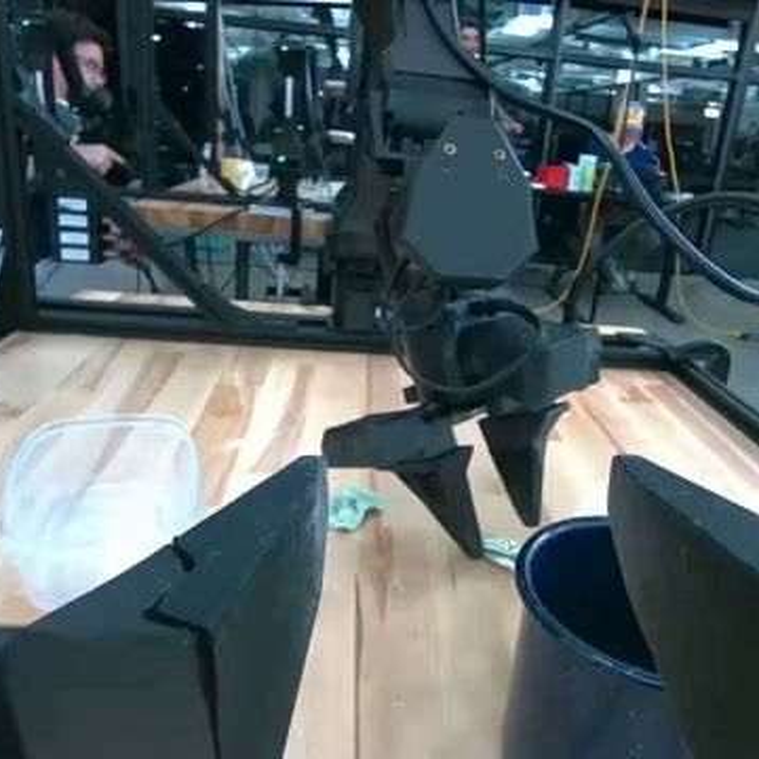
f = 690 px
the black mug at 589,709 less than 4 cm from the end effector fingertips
no
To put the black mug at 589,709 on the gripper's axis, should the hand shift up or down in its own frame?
down
